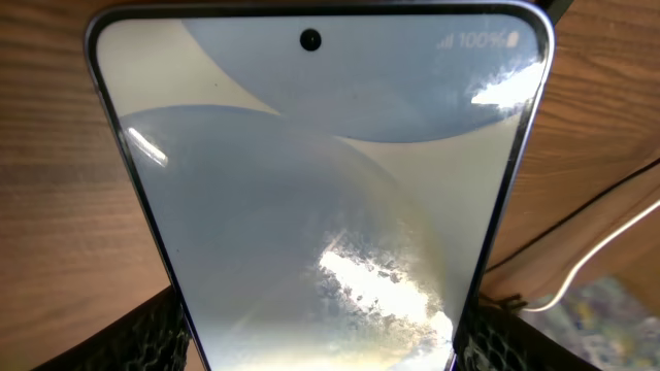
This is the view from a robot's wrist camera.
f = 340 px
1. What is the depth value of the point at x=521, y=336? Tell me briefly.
Estimated at 6.7 cm.
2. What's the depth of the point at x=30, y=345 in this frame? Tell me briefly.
Roughly 18.4 cm.
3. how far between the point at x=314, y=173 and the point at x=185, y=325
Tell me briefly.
About 5.7 cm, straight-line.
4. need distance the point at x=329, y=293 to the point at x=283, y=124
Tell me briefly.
Somewhere around 4.2 cm.
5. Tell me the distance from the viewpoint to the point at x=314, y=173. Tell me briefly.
The depth is 6.4 cm.
